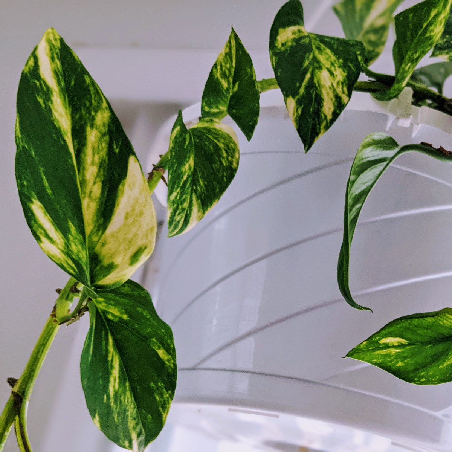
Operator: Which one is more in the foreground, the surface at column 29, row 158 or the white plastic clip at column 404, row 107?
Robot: surface at column 29, row 158
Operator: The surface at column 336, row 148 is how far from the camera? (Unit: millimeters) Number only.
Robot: 319
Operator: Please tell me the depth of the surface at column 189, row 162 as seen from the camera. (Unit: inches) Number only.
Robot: 10.7
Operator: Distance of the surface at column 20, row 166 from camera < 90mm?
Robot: no
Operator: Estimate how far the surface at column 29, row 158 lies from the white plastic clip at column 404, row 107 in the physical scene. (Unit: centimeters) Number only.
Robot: 18.0
